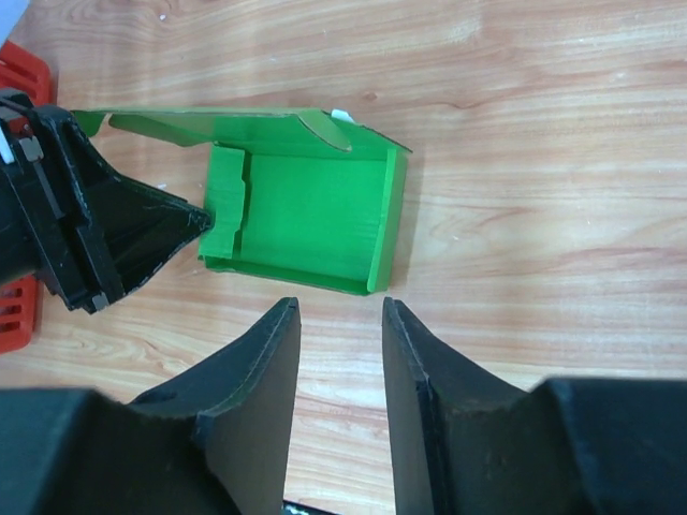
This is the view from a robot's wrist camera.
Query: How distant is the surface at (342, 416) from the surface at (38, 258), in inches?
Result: approx. 7.4 inches
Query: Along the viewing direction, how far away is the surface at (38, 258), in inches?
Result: approx. 8.3 inches
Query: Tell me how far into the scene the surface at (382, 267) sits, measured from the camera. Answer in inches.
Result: approx. 10.3 inches
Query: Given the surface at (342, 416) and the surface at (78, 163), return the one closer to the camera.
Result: the surface at (78, 163)
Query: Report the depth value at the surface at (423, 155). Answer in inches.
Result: approx. 10.7 inches
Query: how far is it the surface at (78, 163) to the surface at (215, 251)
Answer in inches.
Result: approx. 4.3 inches
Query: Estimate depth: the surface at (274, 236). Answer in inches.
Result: approx. 12.2 inches
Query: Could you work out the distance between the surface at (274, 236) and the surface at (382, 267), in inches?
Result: approx. 3.4 inches
